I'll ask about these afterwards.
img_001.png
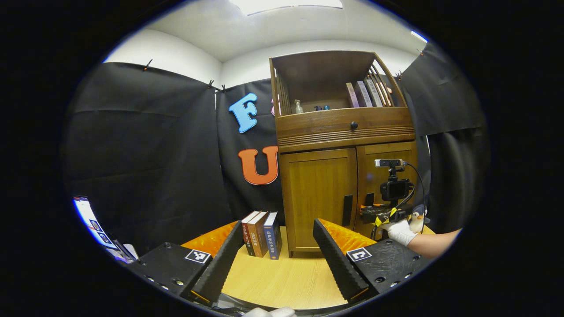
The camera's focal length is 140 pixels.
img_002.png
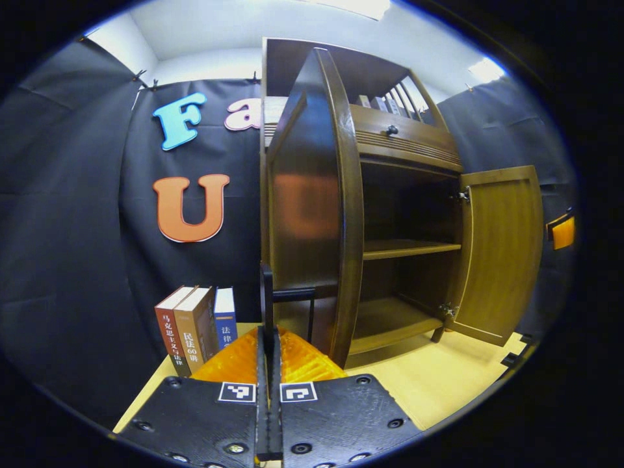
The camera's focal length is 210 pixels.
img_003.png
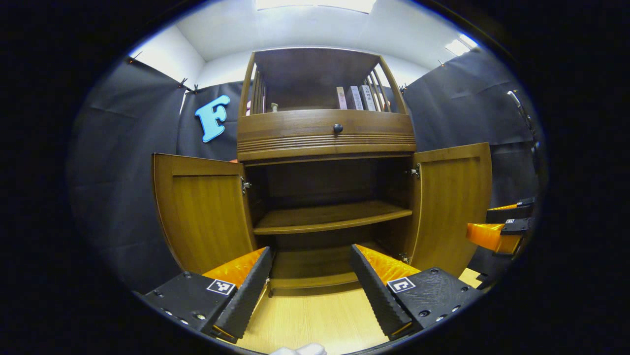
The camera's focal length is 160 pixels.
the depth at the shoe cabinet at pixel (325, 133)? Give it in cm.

About 39.9 cm from the camera.

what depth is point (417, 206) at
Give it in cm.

41.8 cm or so.

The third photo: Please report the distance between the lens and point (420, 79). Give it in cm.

Around 76.0 cm.

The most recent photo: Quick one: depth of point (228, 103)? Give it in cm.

The depth is 79.6 cm.

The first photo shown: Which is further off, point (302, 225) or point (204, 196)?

Point (204, 196) is the more distant one.

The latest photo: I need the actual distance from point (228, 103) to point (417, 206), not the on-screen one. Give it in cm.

About 114.9 cm.

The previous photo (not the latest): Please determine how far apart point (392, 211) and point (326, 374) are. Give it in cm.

They're about 78.1 cm apart.

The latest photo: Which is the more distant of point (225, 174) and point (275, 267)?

Point (275, 267).

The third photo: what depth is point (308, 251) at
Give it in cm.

I'd say 73.7 cm.

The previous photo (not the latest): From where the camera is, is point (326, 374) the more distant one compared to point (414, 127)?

No

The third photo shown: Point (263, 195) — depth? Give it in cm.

62.0 cm, roughly.

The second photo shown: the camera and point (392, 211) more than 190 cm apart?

No

